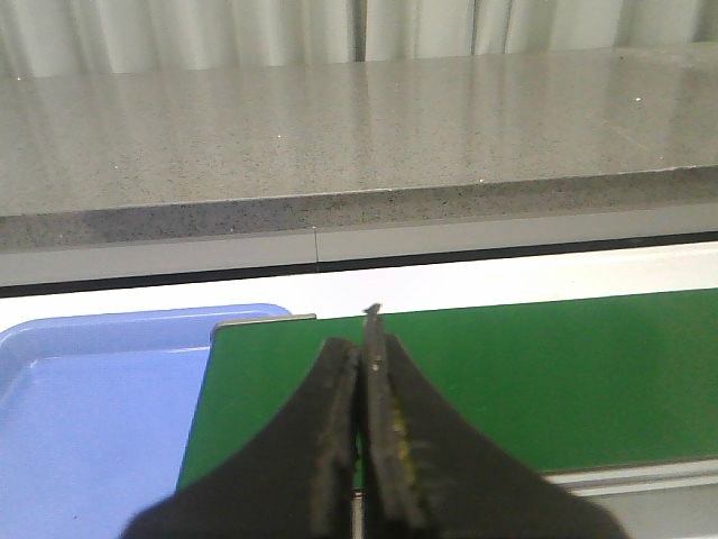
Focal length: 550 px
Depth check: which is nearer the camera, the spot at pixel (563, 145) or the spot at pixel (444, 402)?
spot at pixel (444, 402)
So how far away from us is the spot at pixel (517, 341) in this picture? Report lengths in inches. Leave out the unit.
15.4
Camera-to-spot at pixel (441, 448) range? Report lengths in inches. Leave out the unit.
2.8
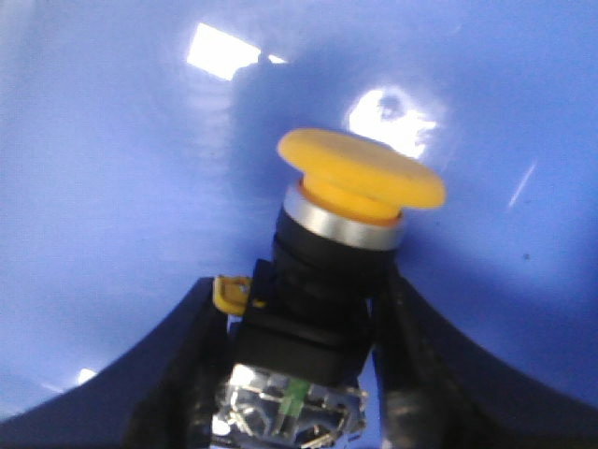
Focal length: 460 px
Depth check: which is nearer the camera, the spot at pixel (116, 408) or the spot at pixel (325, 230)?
spot at pixel (116, 408)
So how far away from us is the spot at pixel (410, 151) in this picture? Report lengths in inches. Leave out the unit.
5.1
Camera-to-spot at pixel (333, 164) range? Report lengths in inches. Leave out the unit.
4.4
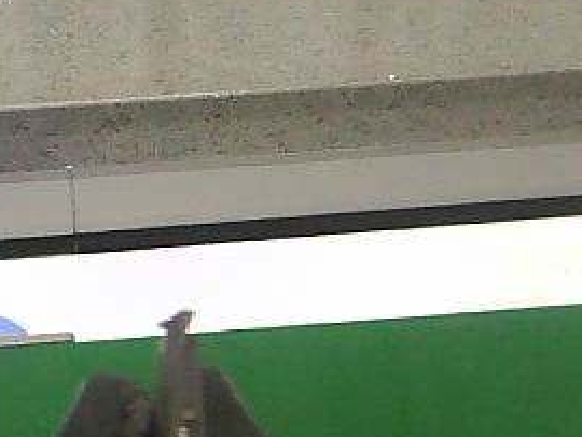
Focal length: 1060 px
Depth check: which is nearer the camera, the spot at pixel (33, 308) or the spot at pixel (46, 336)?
spot at pixel (46, 336)
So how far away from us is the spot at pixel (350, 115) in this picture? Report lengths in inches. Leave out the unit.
23.1
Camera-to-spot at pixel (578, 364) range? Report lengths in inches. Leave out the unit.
16.5
